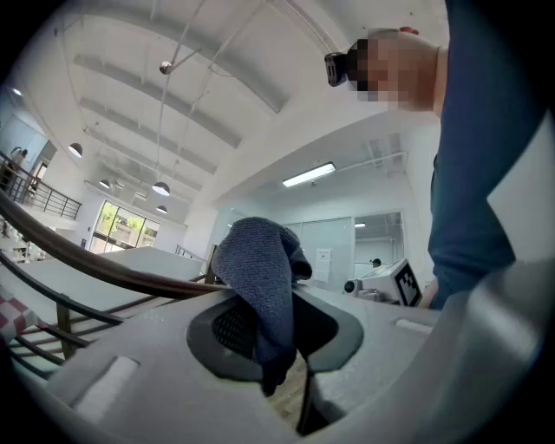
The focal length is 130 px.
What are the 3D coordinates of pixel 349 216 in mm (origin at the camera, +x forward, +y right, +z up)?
(2563, 1571, 91)

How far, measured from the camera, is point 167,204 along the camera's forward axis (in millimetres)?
5412

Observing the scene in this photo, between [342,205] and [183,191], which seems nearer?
[342,205]

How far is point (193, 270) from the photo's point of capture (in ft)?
5.75

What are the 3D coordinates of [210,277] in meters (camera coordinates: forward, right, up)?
(1.742, -0.968, -0.838)

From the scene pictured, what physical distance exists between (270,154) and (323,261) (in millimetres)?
2274

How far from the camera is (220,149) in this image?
3.23 metres

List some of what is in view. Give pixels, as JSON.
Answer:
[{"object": "cloth", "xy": [259, 272]}]

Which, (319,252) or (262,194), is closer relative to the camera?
(319,252)

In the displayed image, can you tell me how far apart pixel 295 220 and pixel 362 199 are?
1.75 meters

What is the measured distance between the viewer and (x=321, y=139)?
0.94 meters

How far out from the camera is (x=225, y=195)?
88.18 inches

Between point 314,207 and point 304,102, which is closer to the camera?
point 304,102

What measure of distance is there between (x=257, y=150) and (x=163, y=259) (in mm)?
2102

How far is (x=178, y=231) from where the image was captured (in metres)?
6.08

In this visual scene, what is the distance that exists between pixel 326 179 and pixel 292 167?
2.35 meters

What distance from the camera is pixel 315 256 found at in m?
2.78

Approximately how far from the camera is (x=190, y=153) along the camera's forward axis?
135.23 inches
